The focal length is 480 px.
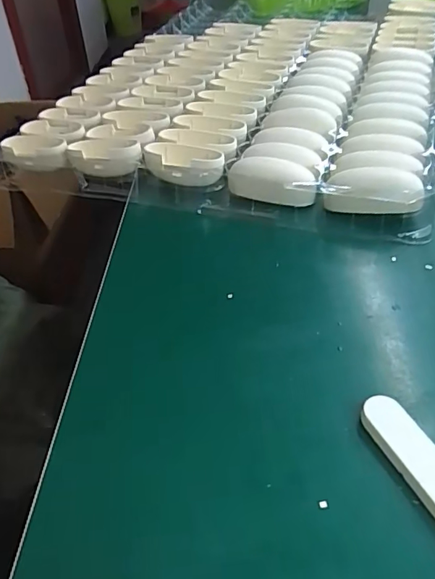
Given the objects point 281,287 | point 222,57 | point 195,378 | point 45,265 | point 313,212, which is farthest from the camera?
point 45,265

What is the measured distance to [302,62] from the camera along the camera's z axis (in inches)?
22.05

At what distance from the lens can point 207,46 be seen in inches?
23.92

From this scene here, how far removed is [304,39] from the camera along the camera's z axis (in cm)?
61.6

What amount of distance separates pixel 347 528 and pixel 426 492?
0.118 ft

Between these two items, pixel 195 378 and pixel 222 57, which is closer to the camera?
pixel 195 378

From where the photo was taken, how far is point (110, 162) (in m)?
0.410

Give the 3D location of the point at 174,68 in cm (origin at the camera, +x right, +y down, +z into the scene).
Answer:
(-5.1, -26.3, 56.4)

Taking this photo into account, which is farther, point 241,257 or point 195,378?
point 241,257

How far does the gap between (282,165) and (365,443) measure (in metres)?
0.218

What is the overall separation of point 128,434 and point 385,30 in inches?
24.82

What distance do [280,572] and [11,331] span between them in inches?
40.28

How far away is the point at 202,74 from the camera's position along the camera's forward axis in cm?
52.8

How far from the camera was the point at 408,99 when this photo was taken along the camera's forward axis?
45.4 centimetres

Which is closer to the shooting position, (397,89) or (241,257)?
(241,257)

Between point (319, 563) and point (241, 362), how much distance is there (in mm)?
106

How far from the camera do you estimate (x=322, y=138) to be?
0.411 m

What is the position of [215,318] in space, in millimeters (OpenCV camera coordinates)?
(-1, 18, 301)

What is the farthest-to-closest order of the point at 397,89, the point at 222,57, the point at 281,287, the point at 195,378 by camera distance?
the point at 222,57, the point at 397,89, the point at 281,287, the point at 195,378

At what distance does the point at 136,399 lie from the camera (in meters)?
0.265

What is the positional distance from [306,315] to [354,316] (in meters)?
0.028

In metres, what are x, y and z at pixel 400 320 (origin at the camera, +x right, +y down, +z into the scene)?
(0.107, 0.018, 0.288)

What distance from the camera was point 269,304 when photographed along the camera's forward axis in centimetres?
30.3
